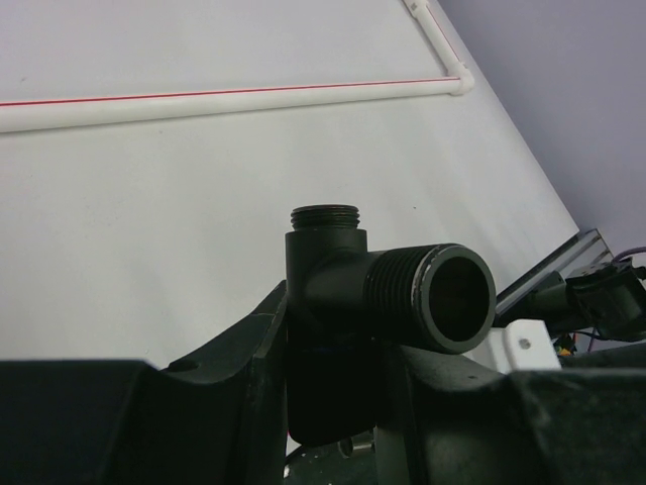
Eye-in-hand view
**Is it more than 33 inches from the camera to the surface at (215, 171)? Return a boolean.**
false

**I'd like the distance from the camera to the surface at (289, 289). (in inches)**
The depth of the surface at (289, 289) is 4.4 inches.

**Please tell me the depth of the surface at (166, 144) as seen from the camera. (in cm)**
From the viewpoint of this photo, the surface at (166, 144) is 37.4 centimeters away.

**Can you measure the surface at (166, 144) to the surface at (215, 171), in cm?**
Measured in 3D, the distance from the surface at (166, 144) to the surface at (215, 171) is 5.1 centimeters.

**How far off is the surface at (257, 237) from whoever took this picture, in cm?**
The surface at (257, 237) appears at a camera distance of 38.6 centimeters.

